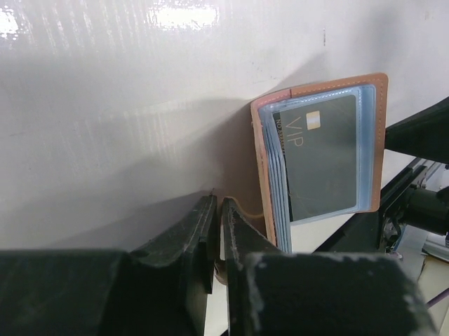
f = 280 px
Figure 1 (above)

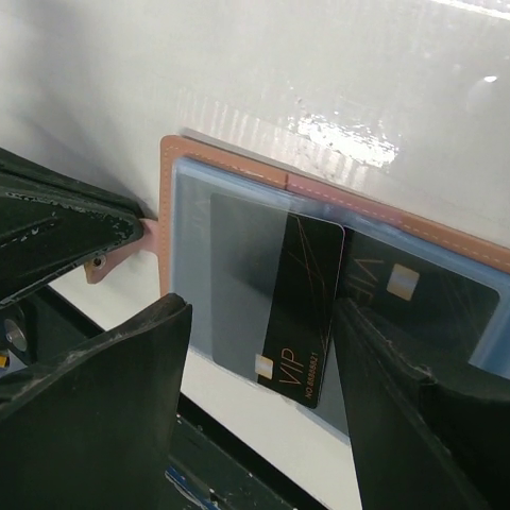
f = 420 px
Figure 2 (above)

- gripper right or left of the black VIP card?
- left
